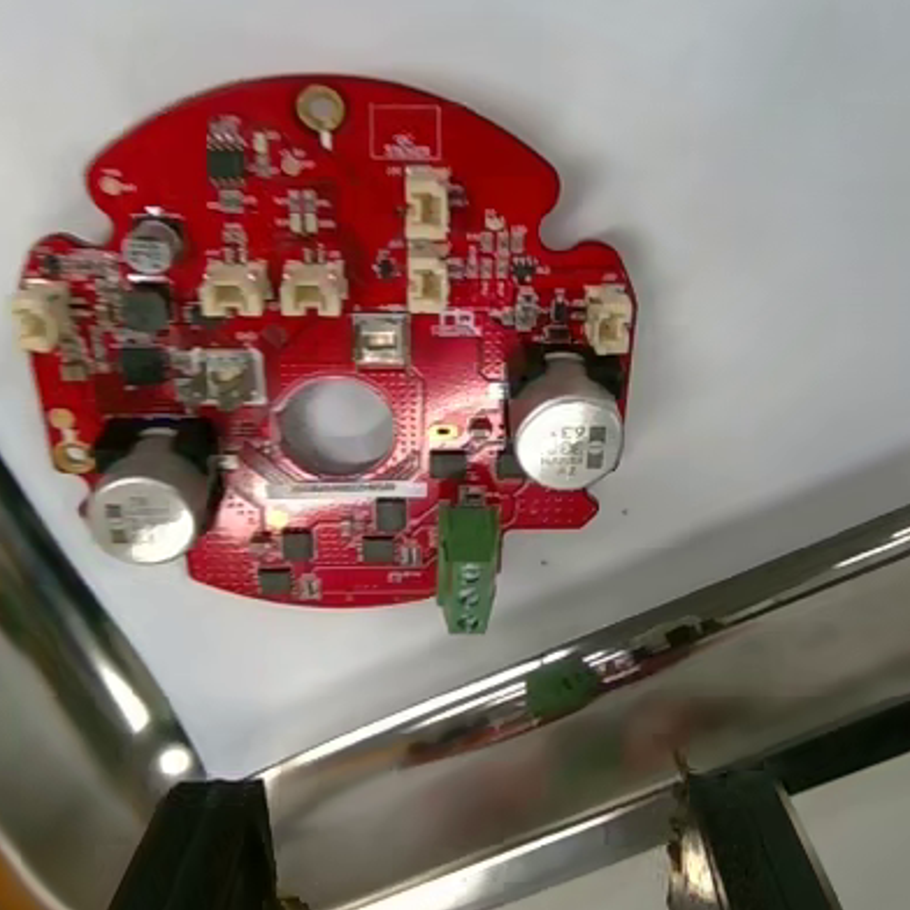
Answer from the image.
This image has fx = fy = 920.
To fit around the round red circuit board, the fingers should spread 0.090 meters.
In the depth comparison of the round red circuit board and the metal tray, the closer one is the round red circuit board.
